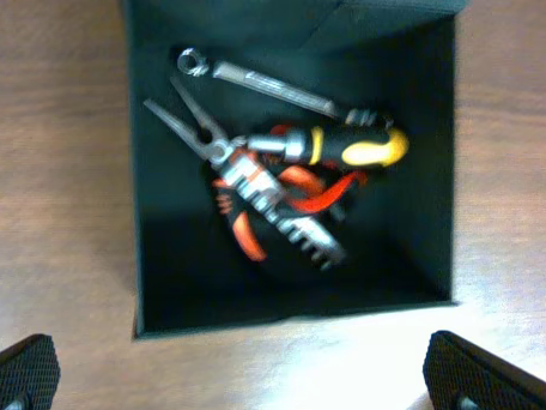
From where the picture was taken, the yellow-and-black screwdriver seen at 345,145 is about 26.2 centimetres away.
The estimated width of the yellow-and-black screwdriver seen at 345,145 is 2.3 centimetres.
